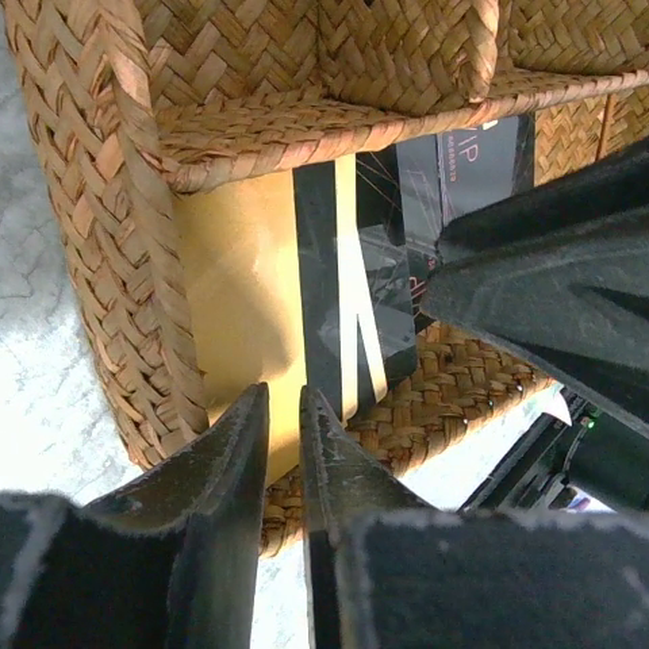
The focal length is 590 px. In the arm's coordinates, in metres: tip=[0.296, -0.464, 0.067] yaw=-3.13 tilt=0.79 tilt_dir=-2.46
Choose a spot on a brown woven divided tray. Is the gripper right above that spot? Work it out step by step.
Brown woven divided tray: at (195, 95)
Where the gripper would land: (192, 331)
Error right in the image ~ 0.004 m
Error up in the image ~ 0.070 m
Image right, in the arm's axes = (cos(yaw), sin(yaw)) = (cos(-3.13), sin(-3.13)) = (-1.000, -0.012)
Image up, in the arm's axes = (-sin(yaw), cos(yaw)) = (0.012, -1.000)
Move = error right * image right + error up * image up = 0.004 * (-1.000, -0.012) + 0.070 * (0.012, -1.000) = (-0.003, -0.070) m
Target = tip + move = (0.296, -0.464) + (-0.003, -0.070) = (0.293, -0.534) m
Length of the move = sqrt((-0.003)**2 + (-0.070)**2) = 0.070 m
Lined up (within 0.02 m)? 0.070 >= 0.02, so no
